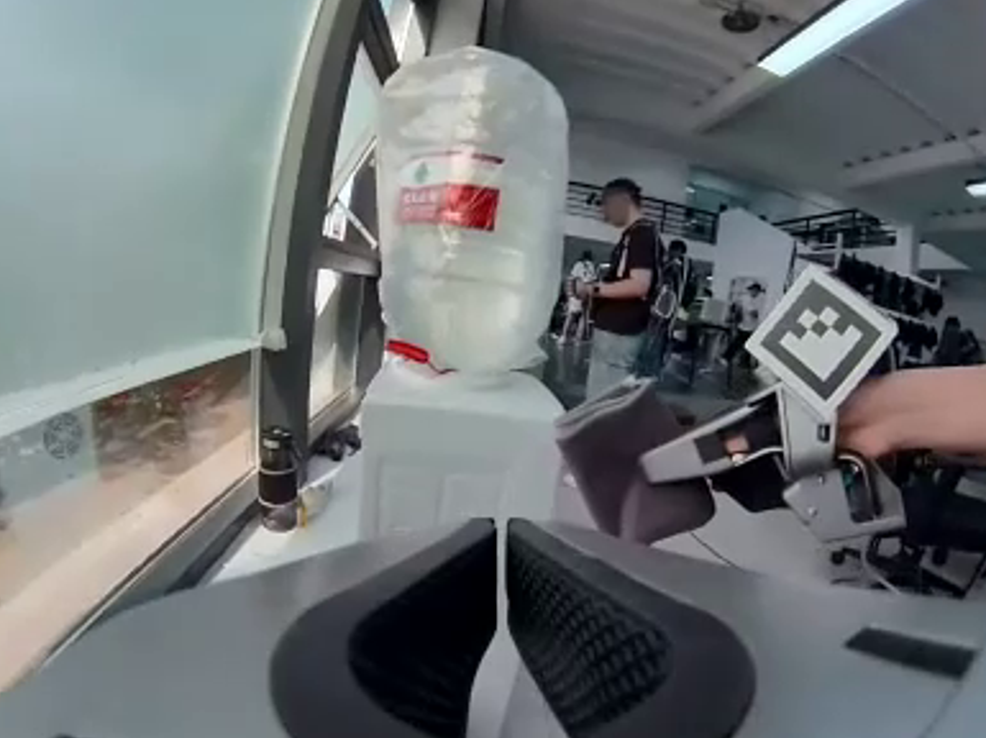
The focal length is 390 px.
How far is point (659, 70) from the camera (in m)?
2.556
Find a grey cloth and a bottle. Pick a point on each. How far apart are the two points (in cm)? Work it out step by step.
Grey cloth: pixel (603, 439), depth ≈ 28.0 cm
Bottle: pixel (472, 124), depth ≈ 47.2 cm
Gap across the image ≈ 36.9 cm
Depth gap = 47.2 - 28.0 = 19.2 cm
Total distance = √(gap across the image² + depth gap²) = √(36.9² + 19.2²) = 41.6 cm
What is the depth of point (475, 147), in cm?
47.6
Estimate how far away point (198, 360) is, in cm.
66.6
